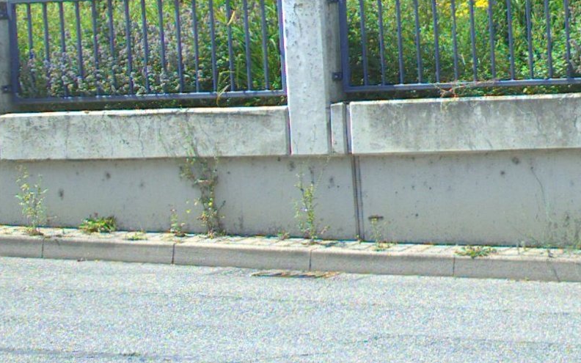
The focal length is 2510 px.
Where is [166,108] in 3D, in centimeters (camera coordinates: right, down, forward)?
(-86, -50, 1743)

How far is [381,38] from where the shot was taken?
17.1 meters

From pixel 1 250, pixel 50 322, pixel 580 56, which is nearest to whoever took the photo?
pixel 50 322

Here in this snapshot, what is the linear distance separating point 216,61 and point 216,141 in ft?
2.06

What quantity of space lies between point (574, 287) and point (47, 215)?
14.2 feet

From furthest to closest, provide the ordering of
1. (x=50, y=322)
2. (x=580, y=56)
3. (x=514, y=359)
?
(x=580, y=56)
(x=50, y=322)
(x=514, y=359)

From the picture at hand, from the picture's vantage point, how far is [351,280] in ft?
51.4

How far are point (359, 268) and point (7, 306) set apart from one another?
10.7 feet

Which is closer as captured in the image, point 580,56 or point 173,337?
point 173,337

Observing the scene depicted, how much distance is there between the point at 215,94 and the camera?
17576 mm

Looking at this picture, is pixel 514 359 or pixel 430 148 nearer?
pixel 514 359

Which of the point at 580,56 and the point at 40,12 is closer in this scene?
the point at 580,56

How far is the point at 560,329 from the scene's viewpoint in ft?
43.0

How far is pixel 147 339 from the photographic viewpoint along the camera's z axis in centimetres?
1243

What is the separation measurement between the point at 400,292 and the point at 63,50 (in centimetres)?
422

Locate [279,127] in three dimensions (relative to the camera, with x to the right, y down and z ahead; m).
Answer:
(-0.07, -0.36, 17.09)

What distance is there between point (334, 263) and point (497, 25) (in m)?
1.93

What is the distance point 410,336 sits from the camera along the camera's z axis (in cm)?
1267

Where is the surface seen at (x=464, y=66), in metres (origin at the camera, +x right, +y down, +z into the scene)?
(1.17, -0.76, 16.83)

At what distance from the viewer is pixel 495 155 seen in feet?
54.3

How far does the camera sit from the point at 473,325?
13.2 m

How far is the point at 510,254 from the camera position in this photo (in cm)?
1620

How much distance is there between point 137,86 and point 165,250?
132cm
